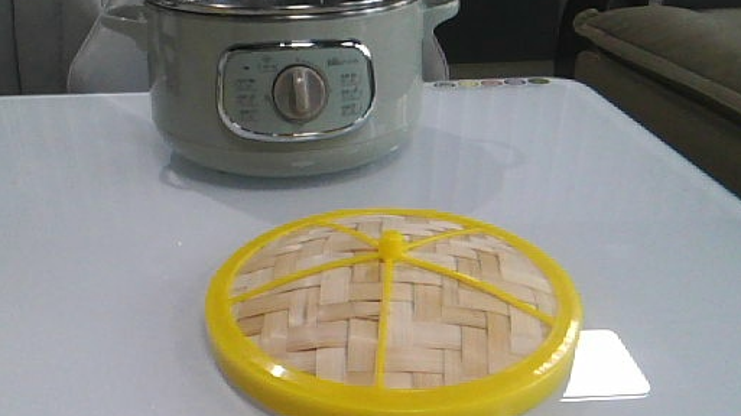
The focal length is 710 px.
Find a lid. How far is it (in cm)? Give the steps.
Location: (428, 319)
Opposite edges: (207, 307), (576, 335)
Apparent size = sqrt((576 - 207)^2 + (335 - 307)^2) = 370 px
Real size ≈ 20.5 cm
Depth = focal length * real size / apparent size = 710 * 20.5 / 370 = 39.3 cm
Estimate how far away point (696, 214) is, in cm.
54.9
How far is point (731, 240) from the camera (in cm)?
51.2
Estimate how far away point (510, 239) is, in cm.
47.1
